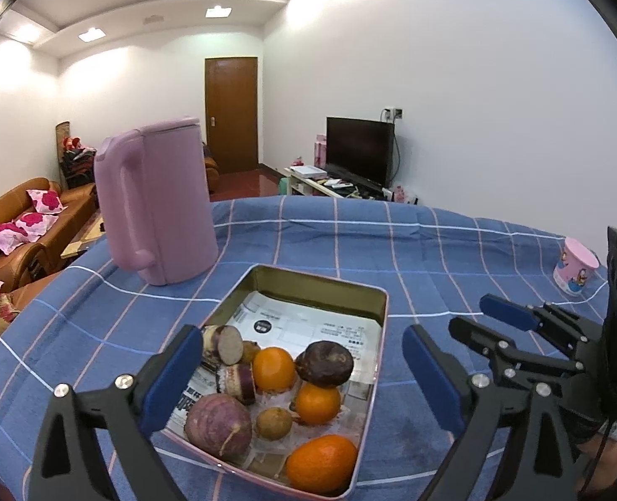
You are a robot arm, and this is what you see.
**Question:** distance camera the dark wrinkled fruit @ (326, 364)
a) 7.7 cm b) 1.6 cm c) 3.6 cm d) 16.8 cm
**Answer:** d

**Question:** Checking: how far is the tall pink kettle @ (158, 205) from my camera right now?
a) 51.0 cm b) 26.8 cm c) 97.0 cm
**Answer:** b

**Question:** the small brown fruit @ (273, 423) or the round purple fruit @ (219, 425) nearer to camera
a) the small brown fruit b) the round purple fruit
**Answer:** b

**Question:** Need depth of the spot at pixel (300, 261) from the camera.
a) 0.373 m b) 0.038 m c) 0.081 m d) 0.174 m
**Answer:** a

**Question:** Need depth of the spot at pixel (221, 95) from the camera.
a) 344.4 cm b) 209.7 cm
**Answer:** a

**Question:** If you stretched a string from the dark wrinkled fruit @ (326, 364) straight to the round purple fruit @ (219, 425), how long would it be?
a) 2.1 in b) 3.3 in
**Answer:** b

